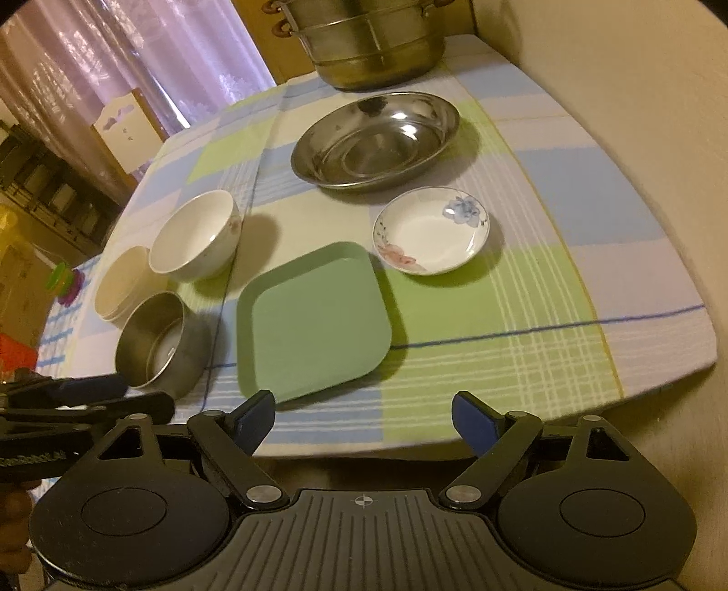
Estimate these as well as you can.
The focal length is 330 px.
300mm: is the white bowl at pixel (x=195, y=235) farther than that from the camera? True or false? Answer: True.
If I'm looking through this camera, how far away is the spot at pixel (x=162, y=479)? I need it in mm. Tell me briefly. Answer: Somewhere near 54mm.
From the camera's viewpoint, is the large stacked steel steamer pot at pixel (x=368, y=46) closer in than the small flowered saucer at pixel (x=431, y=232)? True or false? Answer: False.
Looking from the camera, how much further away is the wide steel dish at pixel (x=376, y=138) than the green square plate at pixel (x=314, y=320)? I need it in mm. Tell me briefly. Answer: by 115mm
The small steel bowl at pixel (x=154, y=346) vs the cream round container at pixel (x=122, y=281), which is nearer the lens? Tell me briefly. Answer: Pretty sure it's the small steel bowl.
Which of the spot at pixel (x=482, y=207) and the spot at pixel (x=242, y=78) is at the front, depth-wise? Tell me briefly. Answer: The nearer one is the spot at pixel (x=482, y=207).
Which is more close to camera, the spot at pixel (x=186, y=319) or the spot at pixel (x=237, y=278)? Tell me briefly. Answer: It looks like the spot at pixel (x=186, y=319) is nearer.
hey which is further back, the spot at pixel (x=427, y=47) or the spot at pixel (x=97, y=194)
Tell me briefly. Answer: Probably the spot at pixel (x=97, y=194).
